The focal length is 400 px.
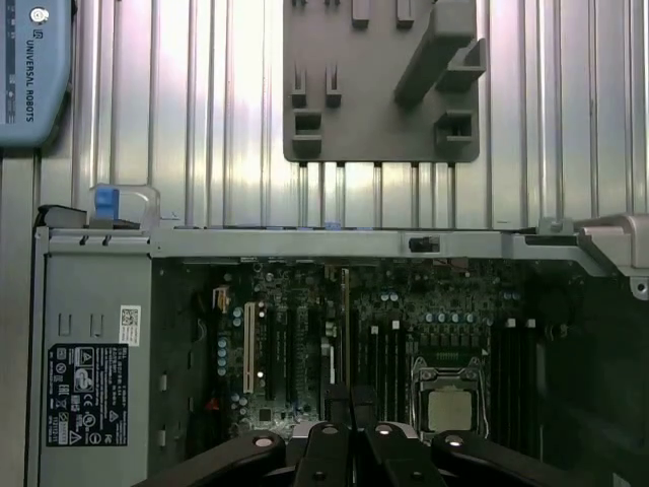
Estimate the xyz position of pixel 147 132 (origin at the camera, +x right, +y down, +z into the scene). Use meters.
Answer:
(-0.185, -0.123, 0.421)

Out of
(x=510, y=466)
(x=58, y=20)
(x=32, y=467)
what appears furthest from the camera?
(x=58, y=20)

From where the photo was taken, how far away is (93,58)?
0.421m

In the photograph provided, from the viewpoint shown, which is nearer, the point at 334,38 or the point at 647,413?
the point at 647,413

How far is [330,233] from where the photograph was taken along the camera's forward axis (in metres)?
0.253

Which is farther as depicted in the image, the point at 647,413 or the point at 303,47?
the point at 303,47

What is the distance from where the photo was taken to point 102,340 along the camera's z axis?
0.250 m

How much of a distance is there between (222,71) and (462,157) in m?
0.272

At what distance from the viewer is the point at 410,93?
0.402m

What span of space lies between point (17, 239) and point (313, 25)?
38.1 cm

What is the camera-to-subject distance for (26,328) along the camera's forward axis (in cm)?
40.7

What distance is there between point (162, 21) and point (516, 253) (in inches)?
16.49

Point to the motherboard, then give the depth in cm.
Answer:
[294, 303], 40.0 cm

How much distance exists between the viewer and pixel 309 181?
0.425 m

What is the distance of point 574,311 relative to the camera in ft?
1.144

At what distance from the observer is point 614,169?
435 mm

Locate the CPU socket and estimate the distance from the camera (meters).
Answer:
(448, 406), 0.394 meters

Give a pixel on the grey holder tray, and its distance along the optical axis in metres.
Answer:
[381, 91], 0.423 metres

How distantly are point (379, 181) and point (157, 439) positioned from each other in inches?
12.15

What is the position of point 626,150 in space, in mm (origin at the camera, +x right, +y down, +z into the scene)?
(334, -109, 437)
